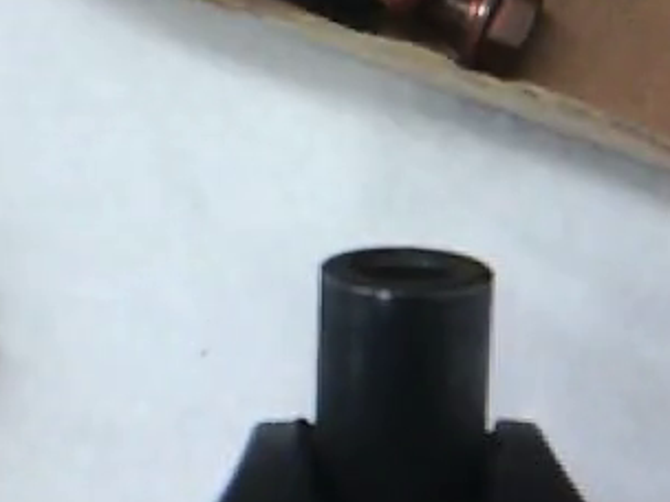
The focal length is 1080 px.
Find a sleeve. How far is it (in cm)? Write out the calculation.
Position in the image: (402, 340)
Edges: (309, 429), (485, 436)
Apparent size = √((485 - 309)² + (436 - 429)²) = 176 px
Real size ≈ 1.8 cm
Distance = focal length · real size / apparent size = 1080 · 1.8 / 176 = 11.0 cm
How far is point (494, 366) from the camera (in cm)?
21.4
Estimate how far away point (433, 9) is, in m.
0.191
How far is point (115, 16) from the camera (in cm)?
20.7
